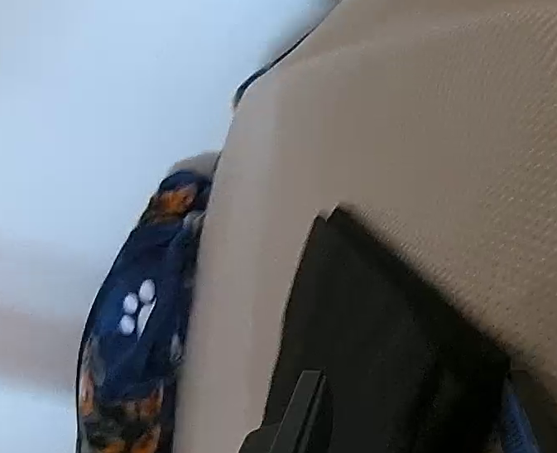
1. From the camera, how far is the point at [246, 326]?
The distance from the camera to the point at [246, 326] is 36.8 cm.
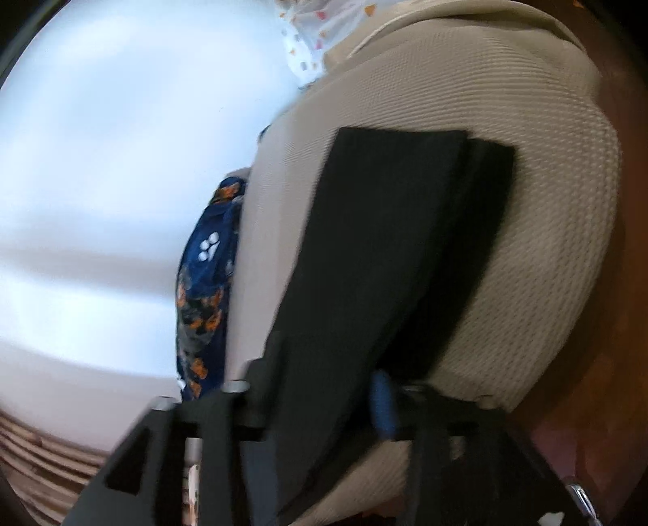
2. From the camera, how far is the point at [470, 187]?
The distance from the camera to the point at [470, 187] is 8.2 cm.
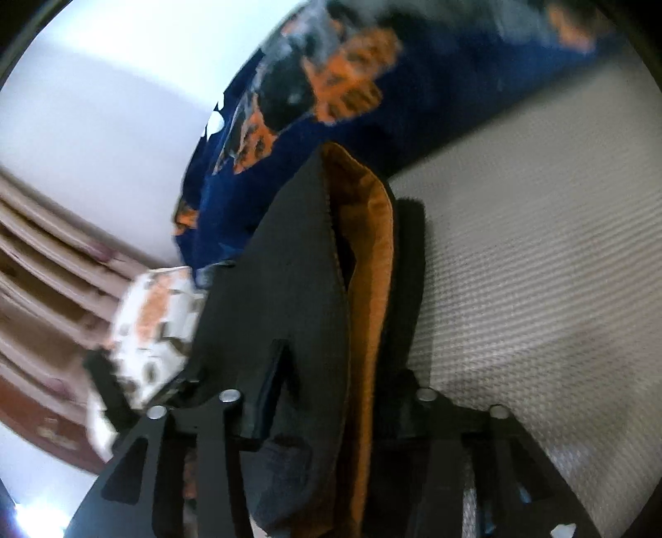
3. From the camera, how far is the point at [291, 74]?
The distance from the camera to the point at [291, 74] is 14.3 cm.
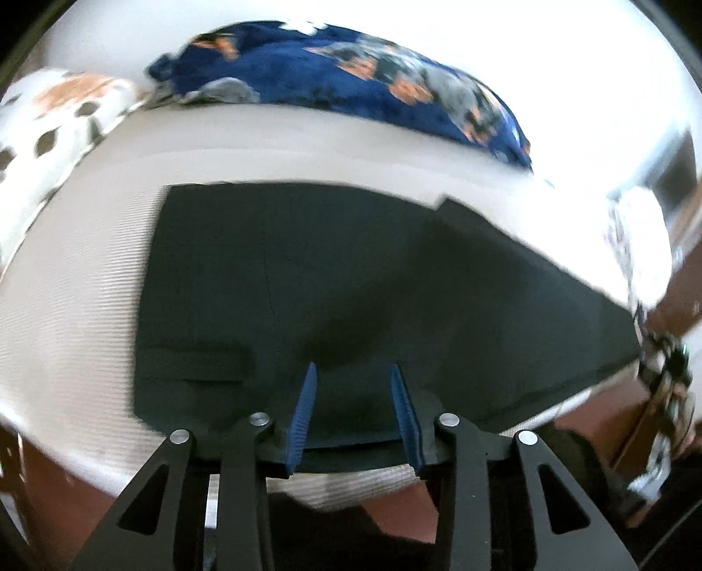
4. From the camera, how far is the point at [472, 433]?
The distance from the camera to the point at [472, 433] is 6.7 cm.
